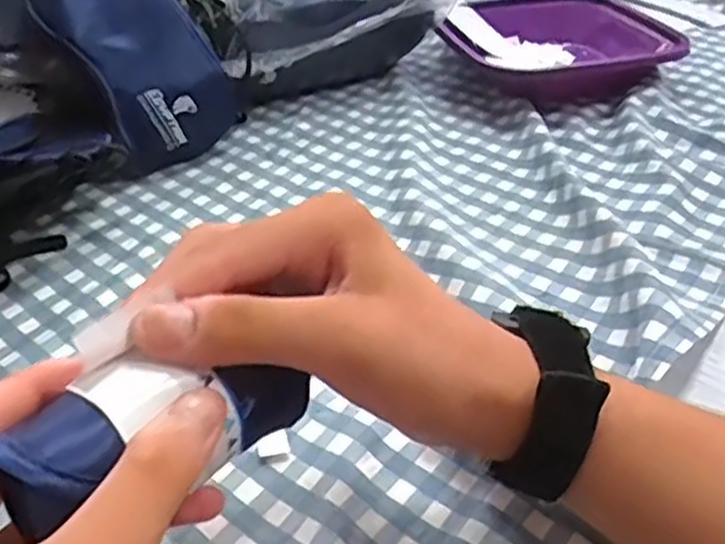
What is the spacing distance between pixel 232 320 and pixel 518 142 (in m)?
0.385

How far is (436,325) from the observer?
237 millimetres

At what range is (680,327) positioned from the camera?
0.348m

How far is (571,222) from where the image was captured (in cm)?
46.3

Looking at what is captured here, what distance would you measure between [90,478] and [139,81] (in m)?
0.389

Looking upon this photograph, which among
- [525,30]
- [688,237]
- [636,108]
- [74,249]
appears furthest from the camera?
[525,30]

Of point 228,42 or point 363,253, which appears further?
point 228,42

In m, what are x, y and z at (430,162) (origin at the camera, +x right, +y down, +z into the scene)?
(0.049, -0.078, 0.537)

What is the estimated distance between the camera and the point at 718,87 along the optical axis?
61.6cm

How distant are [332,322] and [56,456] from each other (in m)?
0.080

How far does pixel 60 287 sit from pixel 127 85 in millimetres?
156

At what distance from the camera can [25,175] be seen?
44.1cm

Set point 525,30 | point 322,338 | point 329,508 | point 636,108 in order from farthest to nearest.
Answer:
1. point 525,30
2. point 636,108
3. point 329,508
4. point 322,338

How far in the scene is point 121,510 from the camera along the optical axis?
0.187 metres

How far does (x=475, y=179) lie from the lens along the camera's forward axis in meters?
0.523

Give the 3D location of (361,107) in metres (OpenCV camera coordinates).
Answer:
(-0.001, -0.140, 0.642)

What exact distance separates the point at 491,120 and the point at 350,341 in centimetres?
41.3

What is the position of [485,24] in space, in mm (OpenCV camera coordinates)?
(112, -226, 687)

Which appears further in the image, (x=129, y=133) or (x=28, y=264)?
(x=129, y=133)

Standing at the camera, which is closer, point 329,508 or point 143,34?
point 329,508

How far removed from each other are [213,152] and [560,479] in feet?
1.353

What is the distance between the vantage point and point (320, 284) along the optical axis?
251 mm

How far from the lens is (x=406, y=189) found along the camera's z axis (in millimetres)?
501
